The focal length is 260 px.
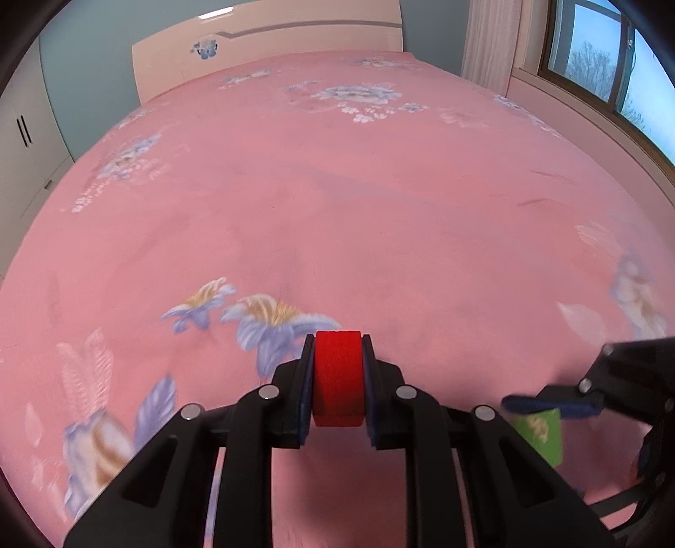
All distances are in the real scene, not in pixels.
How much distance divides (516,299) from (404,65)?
4.167 feet

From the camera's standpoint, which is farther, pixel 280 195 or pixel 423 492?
pixel 280 195

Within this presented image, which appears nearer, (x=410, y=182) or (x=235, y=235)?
(x=235, y=235)

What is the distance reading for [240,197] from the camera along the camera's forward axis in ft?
0.839

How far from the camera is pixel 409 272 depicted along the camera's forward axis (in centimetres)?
19.6

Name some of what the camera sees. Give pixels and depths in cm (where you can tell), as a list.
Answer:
- green block (542, 434)
- window (599, 72)
- wide bed (338, 190): 25.7 cm
- cream headboard (269, 51)
- red block (338, 377): 9.6 cm

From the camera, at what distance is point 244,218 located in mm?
235

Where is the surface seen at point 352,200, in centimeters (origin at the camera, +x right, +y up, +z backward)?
(1.2, 7.8, -24.6)

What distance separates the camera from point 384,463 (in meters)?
0.119

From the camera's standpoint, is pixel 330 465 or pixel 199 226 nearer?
pixel 330 465

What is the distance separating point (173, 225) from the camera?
9.29 inches

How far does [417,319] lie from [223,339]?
0.135 meters

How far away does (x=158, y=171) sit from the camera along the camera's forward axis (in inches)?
12.84

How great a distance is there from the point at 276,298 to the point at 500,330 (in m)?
0.168

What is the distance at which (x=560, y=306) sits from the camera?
17.0 cm

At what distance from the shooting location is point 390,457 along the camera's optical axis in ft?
0.398

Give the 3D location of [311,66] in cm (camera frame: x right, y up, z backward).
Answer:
(-12.4, 91.2, -81.5)

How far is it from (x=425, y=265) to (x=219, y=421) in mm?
180
